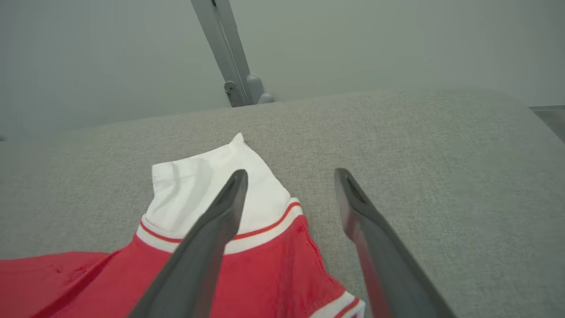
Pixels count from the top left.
Less than 60 centimetres between the lens and the surface at (167, 140)?
(A) No
(B) Yes
(B) Yes
What's the range from the camera to the grey metal post at pixel (224, 53)?
(A) 94 centimetres
(B) 47 centimetres
(C) 24 centimetres
(B) 47 centimetres
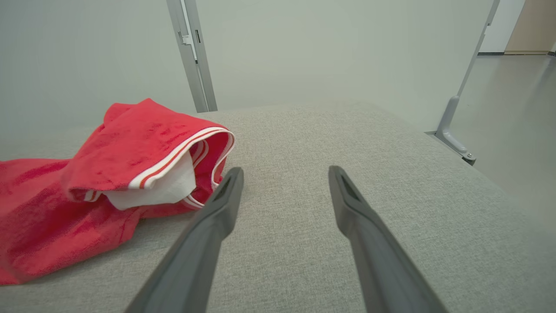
Less than 7 centimetres between the lens and the sleeve cuff at pixel (173, 161)?
(A) No
(B) Yes
(A) No
What's the range from the camera to the surface at (451, 101)?
(A) 165 centimetres
(B) 49 centimetres
(C) 90 centimetres
(C) 90 centimetres
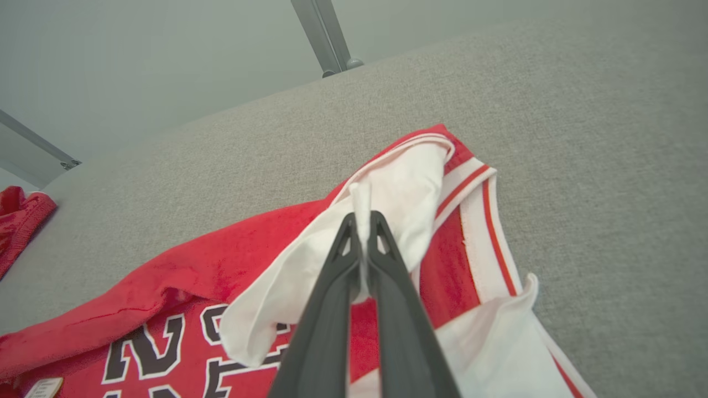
Less than 30 centimetres between the lens and the jersey at pixel (222, 266)?
(A) Yes
(B) No
(A) Yes
What's the range from the camera to the surface at (489, 245)?
(A) 29 centimetres
(B) 15 centimetres
(B) 15 centimetres
